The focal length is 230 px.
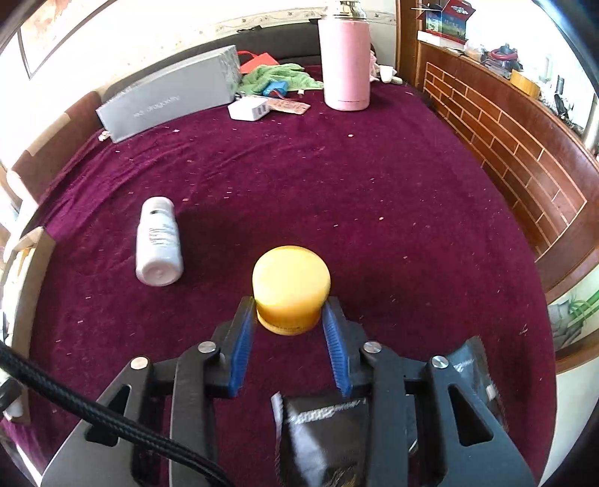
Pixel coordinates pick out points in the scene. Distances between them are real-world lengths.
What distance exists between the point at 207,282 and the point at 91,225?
0.716ft

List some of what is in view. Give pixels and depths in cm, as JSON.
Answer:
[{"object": "yellow jar", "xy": [290, 287], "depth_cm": 11.2}]

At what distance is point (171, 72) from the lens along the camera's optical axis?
26.7 centimetres

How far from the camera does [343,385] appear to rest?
70mm

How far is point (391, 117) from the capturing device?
0.847ft

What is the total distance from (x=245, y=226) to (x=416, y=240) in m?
0.135

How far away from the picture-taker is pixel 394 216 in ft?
0.562

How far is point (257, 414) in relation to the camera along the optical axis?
0.107m

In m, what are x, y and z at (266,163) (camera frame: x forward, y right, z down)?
(0.227, -0.022, -0.086)

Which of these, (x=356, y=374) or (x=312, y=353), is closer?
(x=356, y=374)

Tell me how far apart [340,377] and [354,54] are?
0.324m

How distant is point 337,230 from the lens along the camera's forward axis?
0.559 feet

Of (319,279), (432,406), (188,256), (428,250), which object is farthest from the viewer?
(188,256)

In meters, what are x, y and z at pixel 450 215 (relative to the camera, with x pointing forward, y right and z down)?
(0.164, 0.141, -0.027)

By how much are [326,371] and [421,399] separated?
0.066 m

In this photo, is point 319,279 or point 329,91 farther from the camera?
point 329,91

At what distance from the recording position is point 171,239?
0.157m

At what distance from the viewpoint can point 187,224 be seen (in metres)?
0.193
